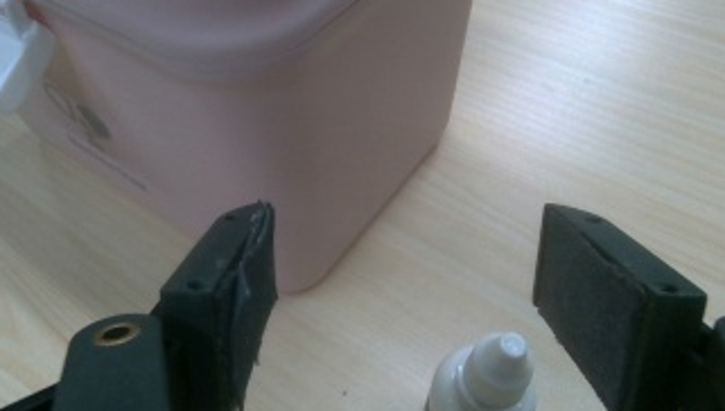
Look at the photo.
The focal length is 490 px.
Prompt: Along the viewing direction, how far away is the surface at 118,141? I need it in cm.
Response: That's 19.6 centimetres.

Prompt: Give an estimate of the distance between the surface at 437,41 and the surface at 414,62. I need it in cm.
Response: Approximately 1.9 centimetres.

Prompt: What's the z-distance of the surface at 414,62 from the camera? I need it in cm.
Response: The camera is 19.3 centimetres from the surface at 414,62.

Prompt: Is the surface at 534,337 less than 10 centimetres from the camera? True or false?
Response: false

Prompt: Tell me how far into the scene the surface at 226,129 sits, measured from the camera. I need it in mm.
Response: It's about 141 millimetres away.

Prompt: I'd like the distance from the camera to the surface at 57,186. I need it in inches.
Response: Depth: 10.2 inches.

